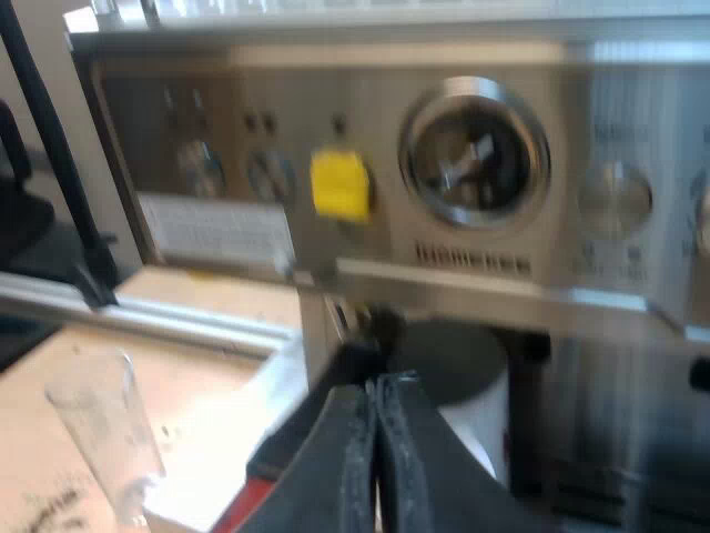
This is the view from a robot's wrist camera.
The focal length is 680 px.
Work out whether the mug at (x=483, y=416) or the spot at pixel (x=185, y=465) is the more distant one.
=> the spot at pixel (x=185, y=465)
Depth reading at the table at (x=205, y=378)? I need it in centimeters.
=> 61 cm
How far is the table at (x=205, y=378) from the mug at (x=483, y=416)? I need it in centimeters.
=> 35 cm
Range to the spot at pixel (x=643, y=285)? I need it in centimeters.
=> 21 cm
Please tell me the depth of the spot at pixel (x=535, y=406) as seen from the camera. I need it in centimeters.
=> 38 cm
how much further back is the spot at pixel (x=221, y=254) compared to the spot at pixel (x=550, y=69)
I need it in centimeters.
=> 9 cm
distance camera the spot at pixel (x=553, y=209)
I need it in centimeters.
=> 21 cm
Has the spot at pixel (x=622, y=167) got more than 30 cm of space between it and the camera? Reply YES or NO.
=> NO
